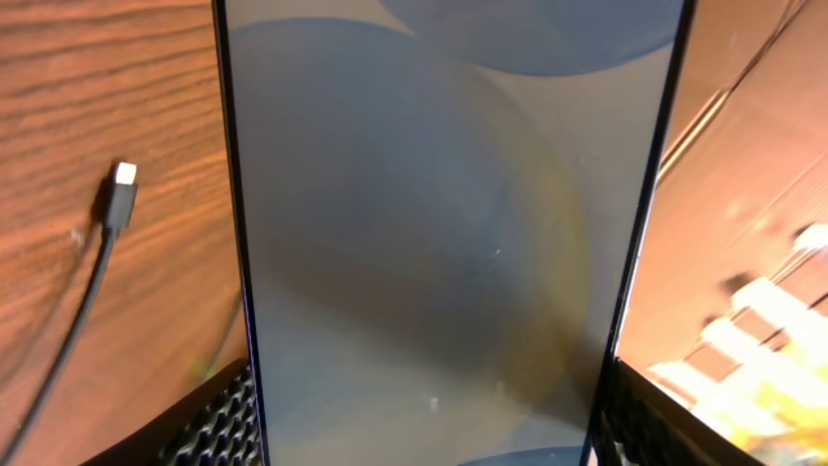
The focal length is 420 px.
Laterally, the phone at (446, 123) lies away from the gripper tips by 0.7 centimeters right.
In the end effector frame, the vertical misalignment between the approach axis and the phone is 5.7 centimeters up.
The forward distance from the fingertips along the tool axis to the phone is 0.6 centimeters.
